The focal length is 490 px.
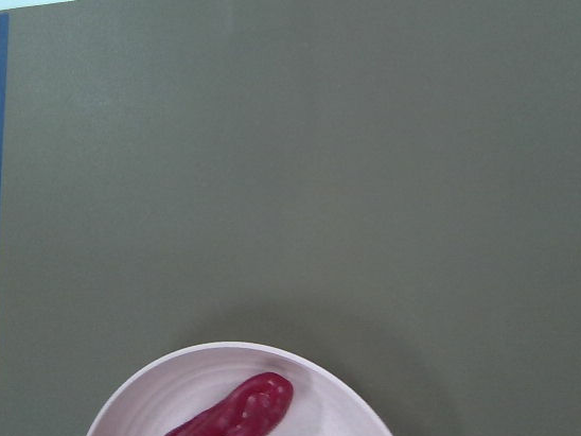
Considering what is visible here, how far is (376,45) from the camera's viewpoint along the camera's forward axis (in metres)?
0.29

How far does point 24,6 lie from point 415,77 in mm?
274

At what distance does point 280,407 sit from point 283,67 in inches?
7.79

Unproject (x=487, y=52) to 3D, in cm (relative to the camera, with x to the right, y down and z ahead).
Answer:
(10.8, -9.1, 27.4)

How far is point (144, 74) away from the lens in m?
0.32

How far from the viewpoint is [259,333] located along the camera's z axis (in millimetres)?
292

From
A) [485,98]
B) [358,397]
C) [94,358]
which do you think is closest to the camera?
[358,397]

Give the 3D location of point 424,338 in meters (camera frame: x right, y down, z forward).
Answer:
(0.074, 0.066, 0.272)

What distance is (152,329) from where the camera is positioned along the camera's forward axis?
307 mm

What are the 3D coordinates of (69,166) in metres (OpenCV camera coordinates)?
(-0.148, -0.035, 0.328)

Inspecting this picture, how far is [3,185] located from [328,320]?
0.796ft

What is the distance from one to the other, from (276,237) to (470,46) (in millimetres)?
153

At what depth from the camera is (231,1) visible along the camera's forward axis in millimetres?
309

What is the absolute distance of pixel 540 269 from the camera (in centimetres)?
26.1

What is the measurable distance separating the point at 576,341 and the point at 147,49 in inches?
11.93

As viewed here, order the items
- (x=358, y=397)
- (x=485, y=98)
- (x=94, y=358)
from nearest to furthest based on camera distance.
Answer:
(x=358, y=397)
(x=485, y=98)
(x=94, y=358)

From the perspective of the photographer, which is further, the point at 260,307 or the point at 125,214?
the point at 125,214

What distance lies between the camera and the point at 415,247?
0.28 meters

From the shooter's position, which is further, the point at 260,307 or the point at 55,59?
the point at 55,59

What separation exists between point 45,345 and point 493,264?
0.28m

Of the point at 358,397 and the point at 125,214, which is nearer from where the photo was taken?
the point at 358,397

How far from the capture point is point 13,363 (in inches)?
12.92

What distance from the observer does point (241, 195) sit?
300mm
